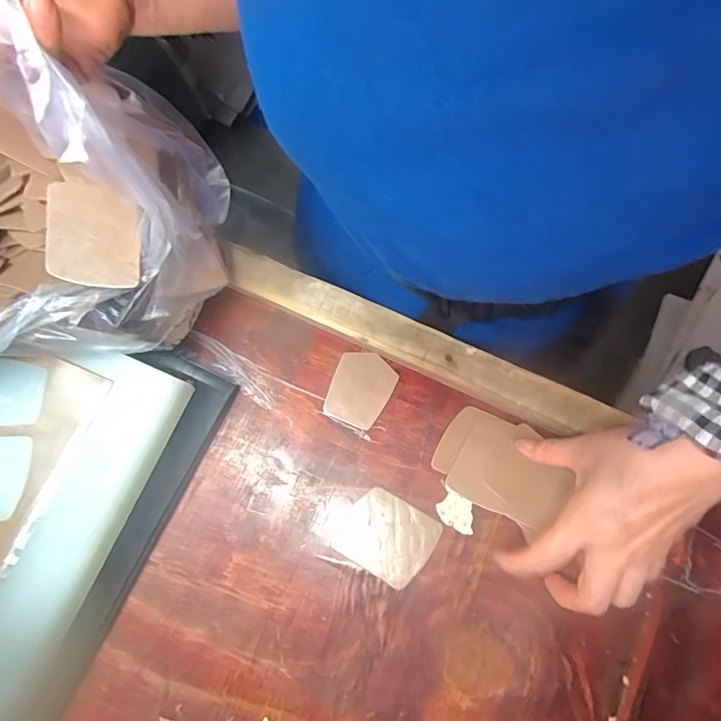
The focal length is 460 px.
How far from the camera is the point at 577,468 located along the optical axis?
303 mm

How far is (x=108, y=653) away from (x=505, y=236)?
395mm

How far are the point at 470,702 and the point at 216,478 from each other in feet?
0.81

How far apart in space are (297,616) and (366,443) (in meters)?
0.14

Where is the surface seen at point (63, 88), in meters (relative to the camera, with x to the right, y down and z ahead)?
(-0.136, -0.125, 0.223)

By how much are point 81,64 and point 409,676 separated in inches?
16.80

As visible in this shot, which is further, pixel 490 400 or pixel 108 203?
pixel 490 400

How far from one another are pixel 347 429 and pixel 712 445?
0.24m

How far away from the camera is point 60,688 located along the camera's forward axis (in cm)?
33.9

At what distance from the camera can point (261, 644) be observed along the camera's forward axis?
0.34m

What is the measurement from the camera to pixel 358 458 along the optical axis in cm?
36.7

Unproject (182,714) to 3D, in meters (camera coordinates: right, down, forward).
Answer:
(-0.127, 0.253, 0.334)

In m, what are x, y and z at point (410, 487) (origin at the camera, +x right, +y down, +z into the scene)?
(0.040, 0.100, 0.359)

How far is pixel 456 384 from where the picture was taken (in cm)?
36.1

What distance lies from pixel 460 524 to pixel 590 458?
111 mm

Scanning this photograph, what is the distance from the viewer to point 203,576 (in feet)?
1.17

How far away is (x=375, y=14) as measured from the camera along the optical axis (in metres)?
0.19

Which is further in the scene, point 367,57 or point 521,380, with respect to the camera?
point 521,380

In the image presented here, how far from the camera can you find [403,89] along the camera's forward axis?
19.4cm

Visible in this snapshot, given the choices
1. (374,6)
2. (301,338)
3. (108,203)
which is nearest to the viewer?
(374,6)

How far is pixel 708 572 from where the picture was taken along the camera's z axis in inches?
12.92

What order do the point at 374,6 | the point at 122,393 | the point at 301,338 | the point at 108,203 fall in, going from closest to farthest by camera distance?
1. the point at 374,6
2. the point at 108,203
3. the point at 122,393
4. the point at 301,338
